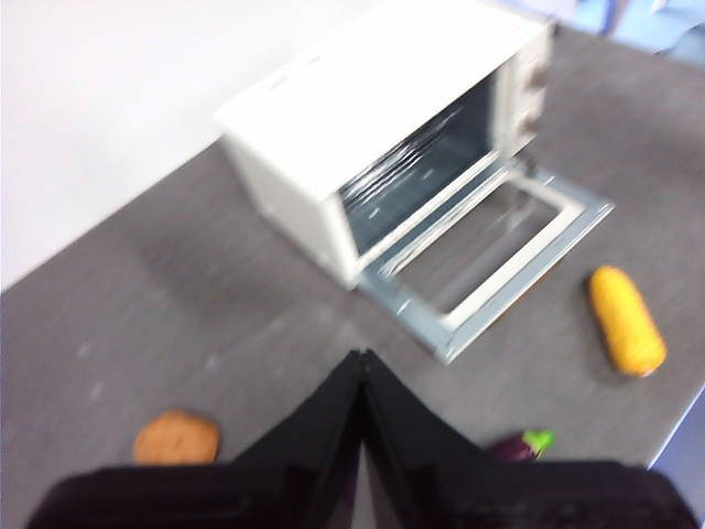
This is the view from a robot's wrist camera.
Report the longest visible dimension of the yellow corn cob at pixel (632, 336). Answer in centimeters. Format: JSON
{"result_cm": 12.7}
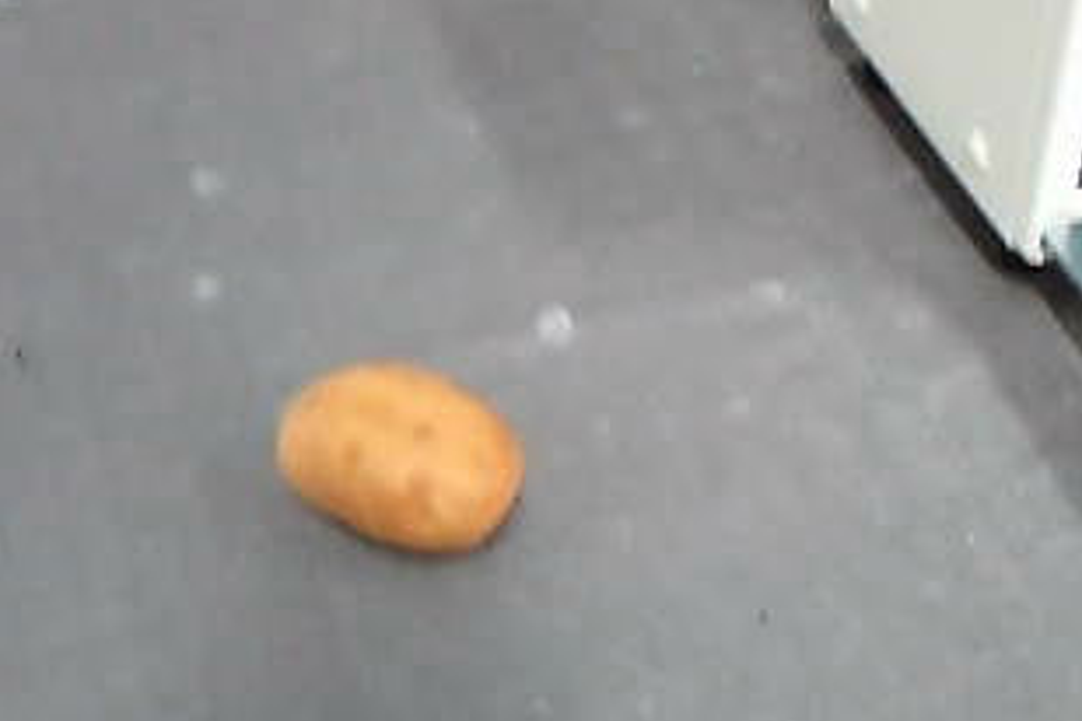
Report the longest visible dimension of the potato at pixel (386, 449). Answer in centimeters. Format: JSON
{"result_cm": 8.9}
